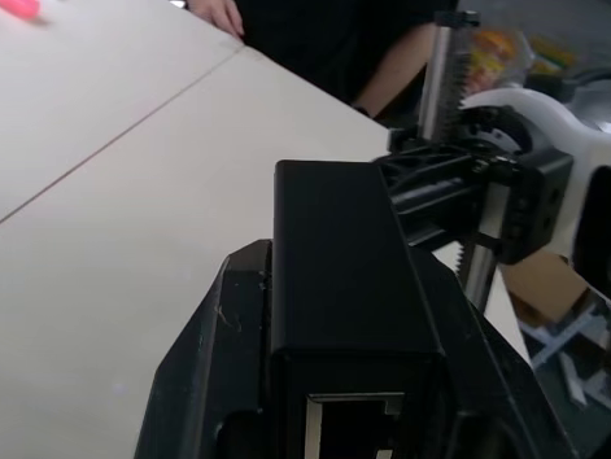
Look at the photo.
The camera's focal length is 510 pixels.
- How far is the spot at (347, 283) away from the surface at (40, 30)? Report lengths in m.
- About 0.451 m.
- Distance of the spot at (347, 283) from the lens? Report lengths in m.
- It's roughly 0.067 m from the lens.
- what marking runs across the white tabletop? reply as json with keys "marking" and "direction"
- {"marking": "thin dark reddish line", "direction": "diagonal"}
- How much distance lies between the surface at (147, 243) and the surface at (384, 204), point to point? Report lengths in m.
- Around 0.234 m, point to point.
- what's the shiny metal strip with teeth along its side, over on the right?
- it looks like a toothed metal rack, part of the robot's mechanism.
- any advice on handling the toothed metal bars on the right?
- keep fingers clear of the teeth
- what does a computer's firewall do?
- filters network traffic to block unwanted connections
